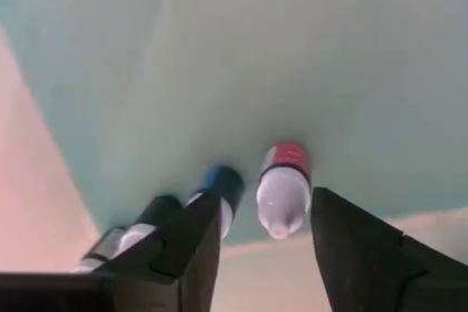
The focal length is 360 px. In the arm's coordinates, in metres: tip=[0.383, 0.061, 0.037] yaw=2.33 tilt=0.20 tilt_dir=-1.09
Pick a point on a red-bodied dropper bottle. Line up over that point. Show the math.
Red-bodied dropper bottle: pixel (284, 188)
Going straight down, the gripper lands at: (269, 199)
Gap right in the picture ≈ 0.004 m
Gap up in the picture ≈ 0.003 m
Picture right, in the arm's axes = (cos(yaw), sin(yaw)) = (cos(2.33), sin(2.33)) = (-0.688, 0.725)
Picture up, in the arm's axes = (-sin(yaw), cos(yaw)) = (-0.725, -0.688)
Move = gap right × picture right + gap up × picture up = 0.004 × (-0.688, 0.725) + 0.003 × (-0.725, -0.688) = (-0.005, 0.001) m
Target = tip + move = (0.383, 0.061) + (-0.005, 0.001) = (0.378, 0.062) m
Distance to move = √((-0.005)² + 0.001²) = 0.005 m
Lined up before the move (within 0.02 m)? 0.005 < 0.02, so yes
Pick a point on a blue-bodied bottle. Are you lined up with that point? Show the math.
Blue-bodied bottle: pixel (228, 182)
Going straight down, the gripper lands at: (269, 199)
Gap right in the picture ≈ -0.020 m
Gap up in the picture ≈ -0.007 m (measured in the arm's xy plane; from this camera angle, the point appears above the landing spot)
Picture right, in the arm's axes = (cos(yaw), sin(yaw)) = (cos(2.33), sin(2.33)) = (-0.688, 0.725)
Picture up, in the arm's axes = (-sin(yaw), cos(yaw)) = (-0.725, -0.688)
Move = gap right × picture right + gap up × picture up = -0.020 × (-0.688, 0.725) + (-0.007) × (-0.725, -0.688) = (0.019, -0.010) m
Target = tip + move = (0.383, 0.061) + (0.019, -0.010) = (0.402, 0.051) m
Distance to move = √(0.019² + (-0.010)²) = 0.021 m
Lined up (within 0.02 m)? 0.021 ≥ 0.02, so no
